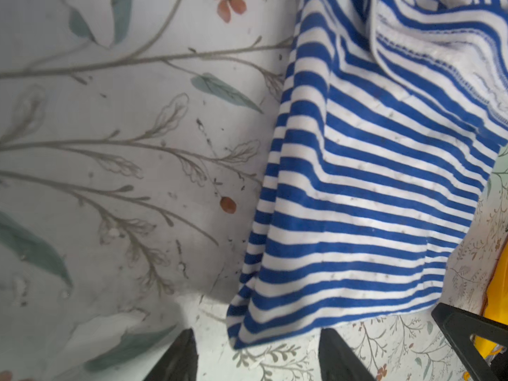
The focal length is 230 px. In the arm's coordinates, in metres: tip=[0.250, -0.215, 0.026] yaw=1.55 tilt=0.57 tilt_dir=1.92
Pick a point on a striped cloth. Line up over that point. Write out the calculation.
Striped cloth: pixel (407, 77)
Going straight down, the gripper lands at: (246, 314)
Offset right in the picture ≈ 0.071 m
Offset up in the picture ≈ 0.097 m
Picture right, in the arm's axes = (cos(yaw), sin(yaw)) = (cos(1.55), sin(1.55)) = (0.021, 1.000)
Picture up, in the arm's axes = (-sin(yaw), cos(yaw)) = (-1.000, 0.021)
Move = offset right × picture right + offset up × picture up = 0.071 × (0.021, 1.000) + 0.097 × (-1.000, 0.021) = (-0.096, 0.073) m
Goal = tip + move = (0.250, -0.215) + (-0.096, 0.073) = (0.154, -0.142) m
Distance to move = √((-0.096)² + 0.073²) = 0.121 m
Lined up before the move (within 0.02 m)? 0.121 ≥ 0.02, so no
